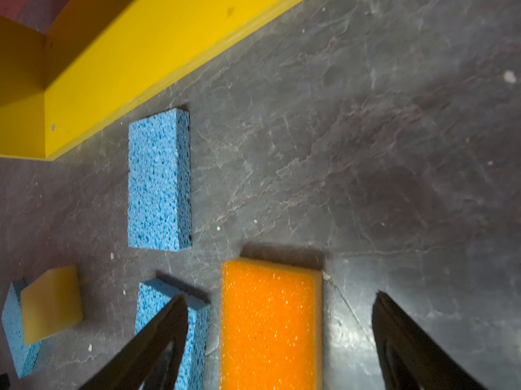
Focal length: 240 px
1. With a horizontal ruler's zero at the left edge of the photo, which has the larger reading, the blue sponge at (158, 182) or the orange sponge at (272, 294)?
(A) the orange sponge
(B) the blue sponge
(A)
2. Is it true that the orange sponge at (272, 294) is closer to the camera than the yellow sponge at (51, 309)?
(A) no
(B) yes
(B)
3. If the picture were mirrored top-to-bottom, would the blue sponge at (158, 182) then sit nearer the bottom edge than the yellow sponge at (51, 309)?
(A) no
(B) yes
(B)
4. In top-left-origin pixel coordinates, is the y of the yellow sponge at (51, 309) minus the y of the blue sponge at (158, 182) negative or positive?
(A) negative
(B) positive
(B)
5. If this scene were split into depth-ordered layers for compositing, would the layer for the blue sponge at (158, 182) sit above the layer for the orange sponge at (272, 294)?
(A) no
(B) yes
(A)
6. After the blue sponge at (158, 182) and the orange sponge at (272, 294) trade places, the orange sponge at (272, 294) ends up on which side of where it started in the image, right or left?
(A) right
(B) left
(B)
